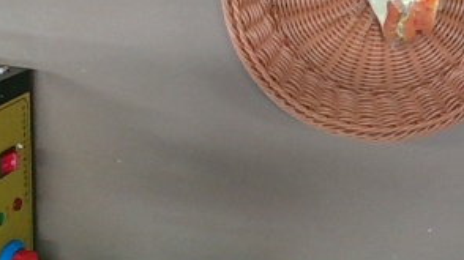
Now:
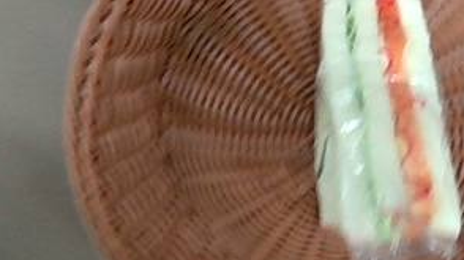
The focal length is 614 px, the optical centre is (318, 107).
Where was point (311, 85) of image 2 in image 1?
out of view
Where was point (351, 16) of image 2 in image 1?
out of view
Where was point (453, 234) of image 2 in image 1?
out of view
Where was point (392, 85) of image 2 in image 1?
out of view
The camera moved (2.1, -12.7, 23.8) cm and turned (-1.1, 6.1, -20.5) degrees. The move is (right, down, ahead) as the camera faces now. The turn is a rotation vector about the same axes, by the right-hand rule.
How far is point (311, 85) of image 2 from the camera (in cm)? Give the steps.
Same point in image 1: out of view, so can't triangulate
Estimated depth ≈ 34.5 cm
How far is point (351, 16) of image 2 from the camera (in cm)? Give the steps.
Same point in image 1: out of view, so can't triangulate
Estimated depth ≈ 30.5 cm
